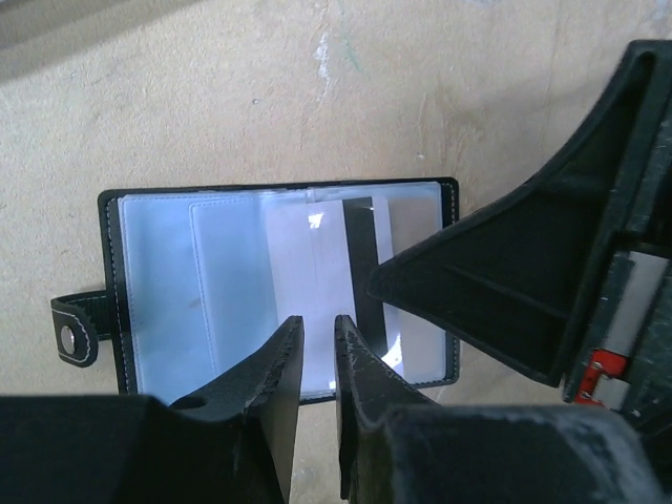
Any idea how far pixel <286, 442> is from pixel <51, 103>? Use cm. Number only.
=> 15.9
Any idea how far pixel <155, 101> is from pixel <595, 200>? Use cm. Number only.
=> 16.5
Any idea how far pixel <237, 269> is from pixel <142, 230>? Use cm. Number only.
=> 4.0
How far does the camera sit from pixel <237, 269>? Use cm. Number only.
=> 17.3
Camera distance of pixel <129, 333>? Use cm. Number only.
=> 17.0
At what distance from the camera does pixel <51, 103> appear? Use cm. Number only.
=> 16.0
